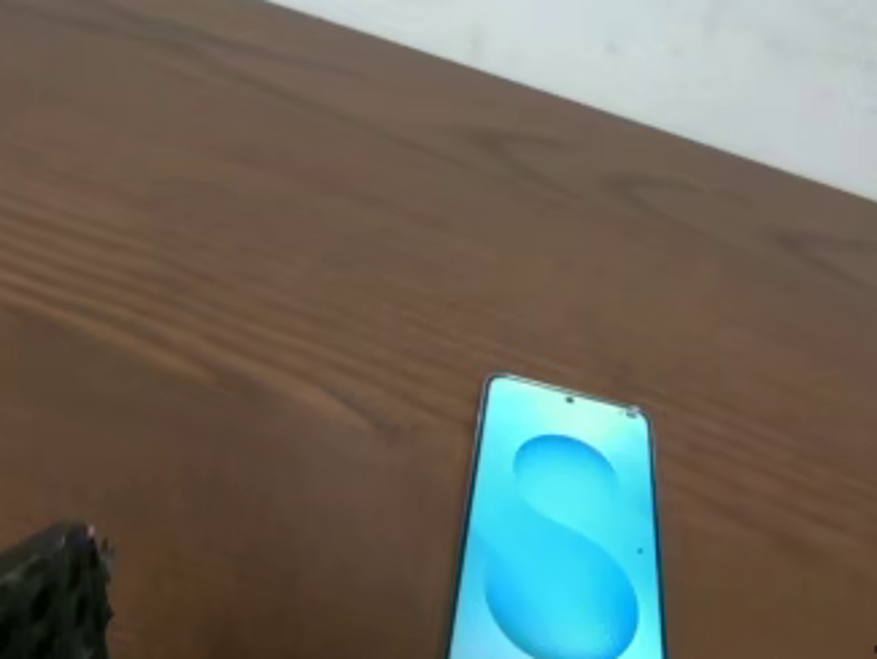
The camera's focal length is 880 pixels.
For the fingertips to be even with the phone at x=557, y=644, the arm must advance 4.5 in.
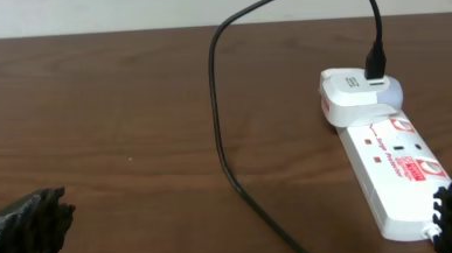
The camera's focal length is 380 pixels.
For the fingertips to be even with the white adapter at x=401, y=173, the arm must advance 6.2 in.
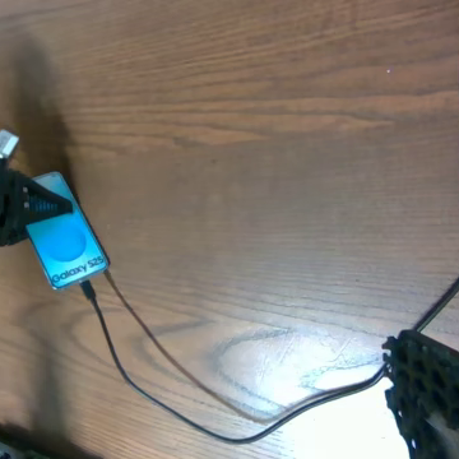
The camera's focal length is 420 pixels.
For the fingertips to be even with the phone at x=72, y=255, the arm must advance 14.0 in.
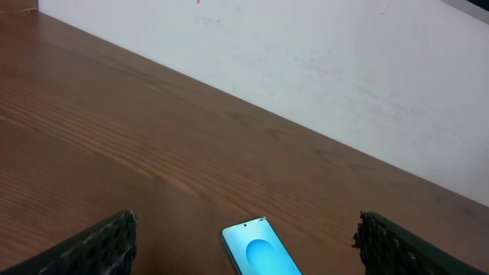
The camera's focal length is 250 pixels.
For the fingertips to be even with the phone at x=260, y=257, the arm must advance 4.6 in.
